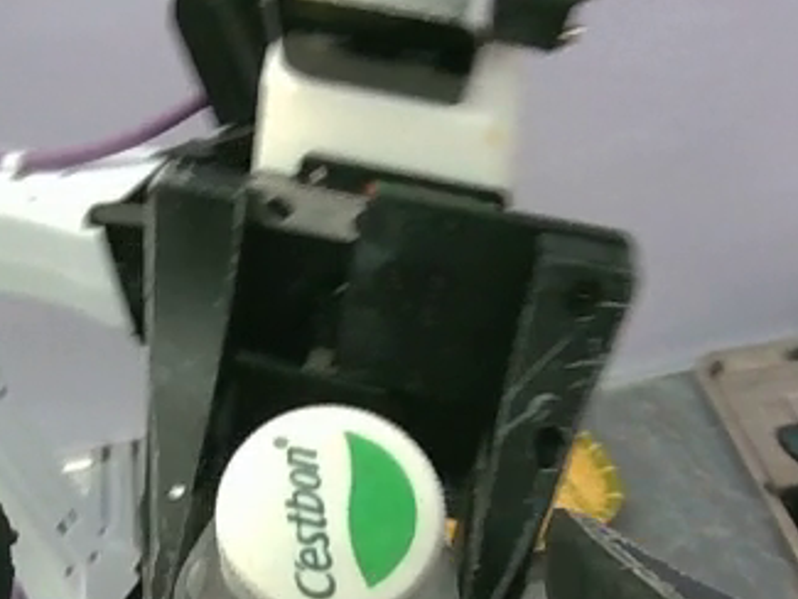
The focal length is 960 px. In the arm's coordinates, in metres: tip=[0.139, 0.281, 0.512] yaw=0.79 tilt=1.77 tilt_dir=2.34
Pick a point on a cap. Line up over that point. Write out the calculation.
Cap: pixel (332, 497)
Going straight down, the gripper lands at: (280, 536)
Error right in the image ≈ 0.010 m
Error up in the image ≈ -0.010 m (as if seen from straight overhead; perspective puts the point's pixel above the landing spot)
Image right, in the arm's axes = (cos(yaw), sin(yaw)) = (cos(0.79), sin(0.79)) = (0.704, 0.710)
Image up, in the arm's axes = (-sin(yaw), cos(yaw)) = (-0.710, 0.704)
Move = error right · image right + error up · image up = 0.010 · (0.704, 0.710) + (-0.010) · (-0.710, 0.704) = (0.014, 0.000) m
Target = tip + move = (0.139, 0.281) + (0.014, 0.000) = (0.153, 0.281) m
Distance to move = √(0.014² + 0.000²) = 0.014 m
Lined up before the move (within 0.02 m)? 0.014 < 0.02, so yes
